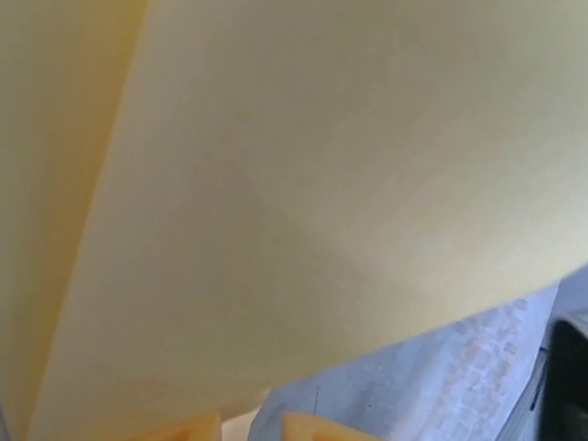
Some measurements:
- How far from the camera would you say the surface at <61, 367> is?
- 2.5 in
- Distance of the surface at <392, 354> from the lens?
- 6.8 in
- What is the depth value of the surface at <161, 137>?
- 2.5 in
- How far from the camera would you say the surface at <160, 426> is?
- 3.1 in
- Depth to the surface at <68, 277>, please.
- 2.4 in
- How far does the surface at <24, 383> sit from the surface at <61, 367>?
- 0.2 in
